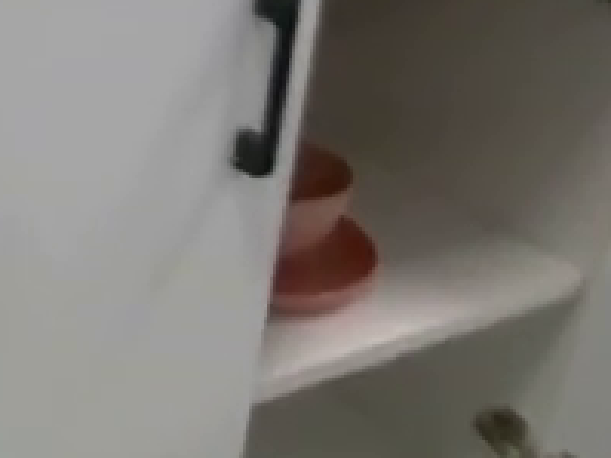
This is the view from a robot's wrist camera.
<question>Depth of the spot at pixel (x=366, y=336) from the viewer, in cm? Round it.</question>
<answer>71</answer>
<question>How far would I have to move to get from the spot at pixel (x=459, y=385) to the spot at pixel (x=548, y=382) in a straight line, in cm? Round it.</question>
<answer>10</answer>
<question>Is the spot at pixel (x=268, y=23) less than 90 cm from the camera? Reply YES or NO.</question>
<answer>YES.</answer>
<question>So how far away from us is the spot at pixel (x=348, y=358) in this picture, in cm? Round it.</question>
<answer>68</answer>
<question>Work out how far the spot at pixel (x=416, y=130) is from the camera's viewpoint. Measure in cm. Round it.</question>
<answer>97</answer>
